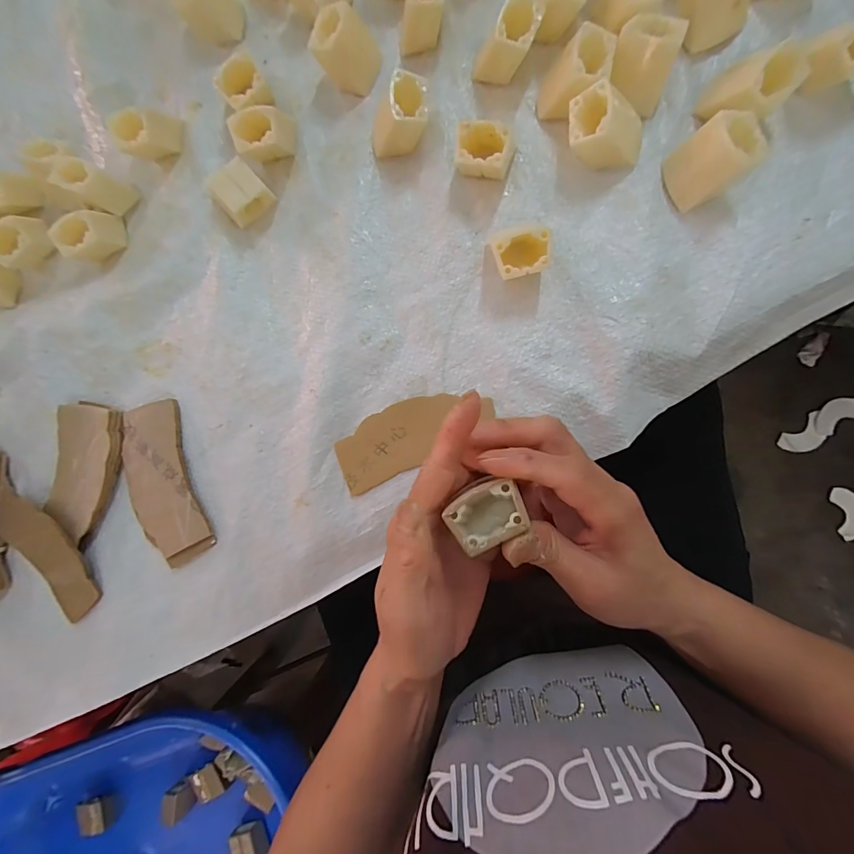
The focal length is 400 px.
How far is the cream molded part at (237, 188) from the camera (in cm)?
30.4
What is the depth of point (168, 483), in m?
0.298
